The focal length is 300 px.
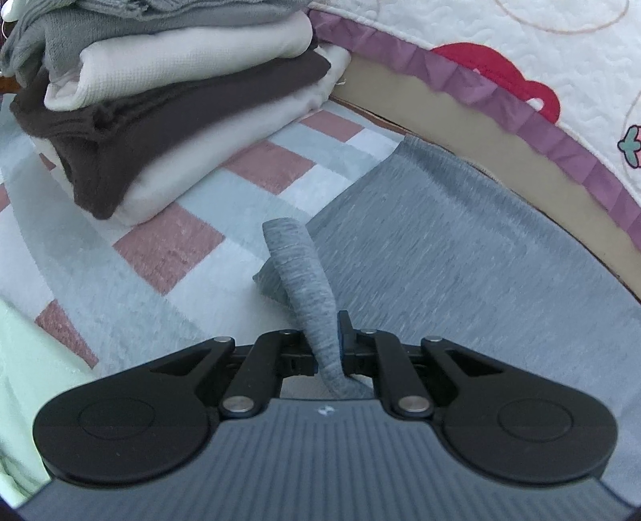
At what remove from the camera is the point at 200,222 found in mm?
222

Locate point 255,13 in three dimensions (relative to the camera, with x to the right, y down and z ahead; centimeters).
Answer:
(-5.6, -18.9, 18.3)

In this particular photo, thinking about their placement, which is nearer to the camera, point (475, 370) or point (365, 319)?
point (475, 370)

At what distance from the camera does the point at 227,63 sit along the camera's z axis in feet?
0.644

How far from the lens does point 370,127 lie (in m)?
0.378

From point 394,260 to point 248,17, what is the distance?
229 millimetres

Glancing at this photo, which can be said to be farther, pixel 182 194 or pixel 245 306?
pixel 182 194

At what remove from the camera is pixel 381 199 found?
0.270 m

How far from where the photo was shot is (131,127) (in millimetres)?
147

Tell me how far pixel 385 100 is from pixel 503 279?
290 mm

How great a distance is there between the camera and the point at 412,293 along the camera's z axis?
0.691ft

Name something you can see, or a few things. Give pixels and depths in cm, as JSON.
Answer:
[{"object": "grey garment", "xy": [460, 256], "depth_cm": 24.4}, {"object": "checked carpet", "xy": [169, 244], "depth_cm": 20.3}, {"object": "bed", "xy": [460, 132], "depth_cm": 35.8}]

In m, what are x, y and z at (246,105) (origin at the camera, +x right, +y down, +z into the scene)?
(-0.069, -0.128, 0.242)

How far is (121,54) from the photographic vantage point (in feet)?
0.382

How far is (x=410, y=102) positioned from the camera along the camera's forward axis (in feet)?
1.214

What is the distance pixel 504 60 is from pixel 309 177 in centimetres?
28.5

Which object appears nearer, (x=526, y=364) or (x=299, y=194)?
(x=526, y=364)

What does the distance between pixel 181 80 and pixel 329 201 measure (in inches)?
6.34
